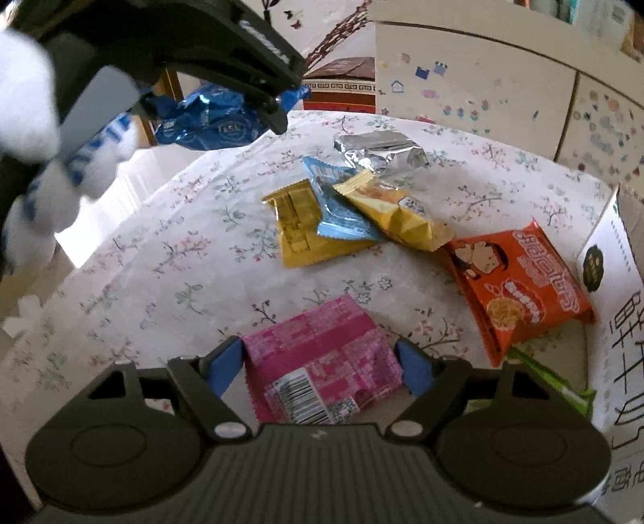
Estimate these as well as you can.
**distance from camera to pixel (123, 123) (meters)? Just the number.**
0.095

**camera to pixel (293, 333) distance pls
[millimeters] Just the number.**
138

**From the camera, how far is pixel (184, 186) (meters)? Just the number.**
0.307

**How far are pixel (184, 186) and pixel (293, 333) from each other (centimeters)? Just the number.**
25.3

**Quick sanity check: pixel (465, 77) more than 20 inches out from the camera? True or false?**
False

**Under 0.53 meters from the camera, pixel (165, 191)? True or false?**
True

